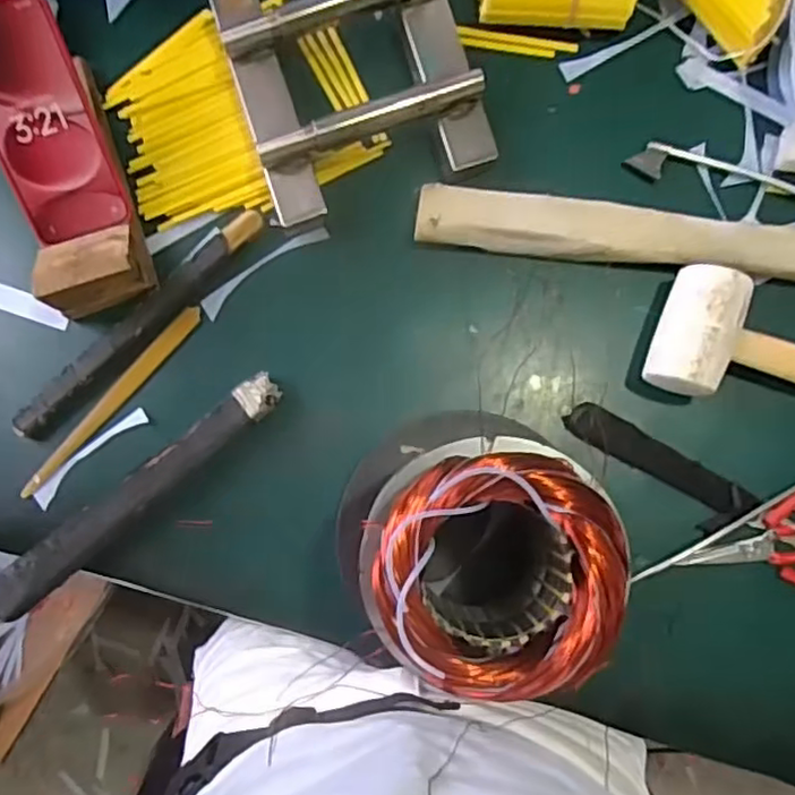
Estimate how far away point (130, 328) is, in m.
0.574
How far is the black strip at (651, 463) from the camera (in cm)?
54.7
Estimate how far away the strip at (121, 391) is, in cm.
59.5
